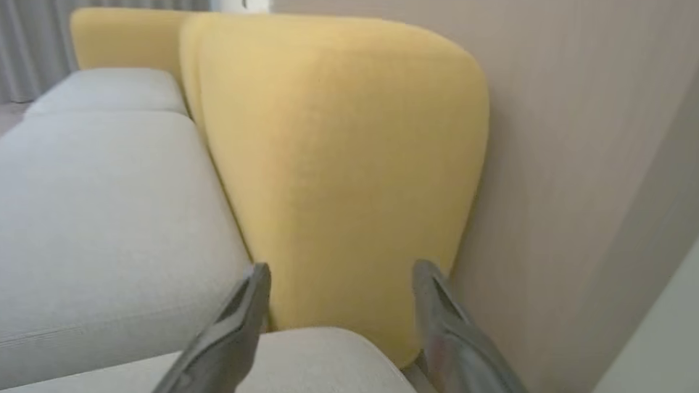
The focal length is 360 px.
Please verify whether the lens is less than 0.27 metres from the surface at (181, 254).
No
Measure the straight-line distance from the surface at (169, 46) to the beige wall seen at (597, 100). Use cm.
Roughly 251 centimetres
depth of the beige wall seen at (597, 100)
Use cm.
Roughly 43 centimetres
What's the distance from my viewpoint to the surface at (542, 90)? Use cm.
Roughly 49 centimetres
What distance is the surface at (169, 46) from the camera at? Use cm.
Roughly 233 centimetres
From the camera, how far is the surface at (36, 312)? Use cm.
Roughly 40 centimetres
